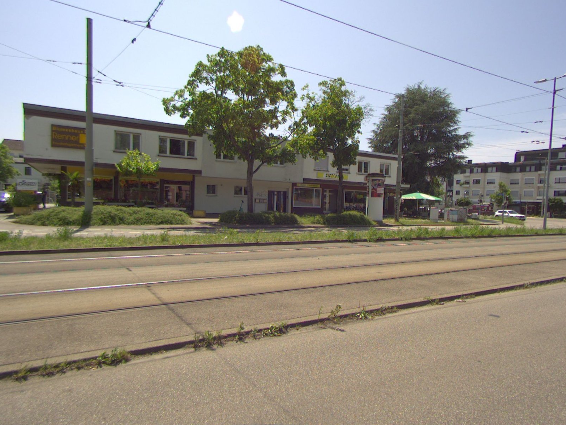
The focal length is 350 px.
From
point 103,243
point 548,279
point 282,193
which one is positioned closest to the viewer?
point 548,279

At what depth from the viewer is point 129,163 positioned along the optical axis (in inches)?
914

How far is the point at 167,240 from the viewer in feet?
34.6

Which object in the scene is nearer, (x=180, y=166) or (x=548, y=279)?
(x=548, y=279)

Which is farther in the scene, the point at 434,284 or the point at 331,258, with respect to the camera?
the point at 331,258

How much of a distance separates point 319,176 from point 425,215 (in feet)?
51.0

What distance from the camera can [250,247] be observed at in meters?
11.0

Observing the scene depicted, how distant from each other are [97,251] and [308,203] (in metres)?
29.2

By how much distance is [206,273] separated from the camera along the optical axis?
7.19 metres

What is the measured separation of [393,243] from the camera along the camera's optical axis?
1349cm

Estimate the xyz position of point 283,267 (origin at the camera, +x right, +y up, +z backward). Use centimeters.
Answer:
(0, -123, -802)

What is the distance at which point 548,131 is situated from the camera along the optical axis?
2447 centimetres

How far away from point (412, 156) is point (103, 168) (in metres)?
39.0

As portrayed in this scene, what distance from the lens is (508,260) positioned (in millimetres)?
10366

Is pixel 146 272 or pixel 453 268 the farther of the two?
pixel 453 268

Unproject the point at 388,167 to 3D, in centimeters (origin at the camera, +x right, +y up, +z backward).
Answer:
(1198, 496, -4022)

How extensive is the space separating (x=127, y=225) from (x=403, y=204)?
3378 centimetres

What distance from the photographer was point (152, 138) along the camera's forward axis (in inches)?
1043

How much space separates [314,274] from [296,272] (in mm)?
388

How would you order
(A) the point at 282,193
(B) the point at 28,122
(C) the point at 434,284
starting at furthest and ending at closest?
(A) the point at 282,193
(B) the point at 28,122
(C) the point at 434,284

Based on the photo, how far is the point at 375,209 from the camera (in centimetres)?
2970

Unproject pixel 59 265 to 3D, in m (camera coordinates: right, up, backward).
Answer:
(-4.79, -1.09, -7.30)

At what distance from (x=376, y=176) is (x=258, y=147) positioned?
1170cm
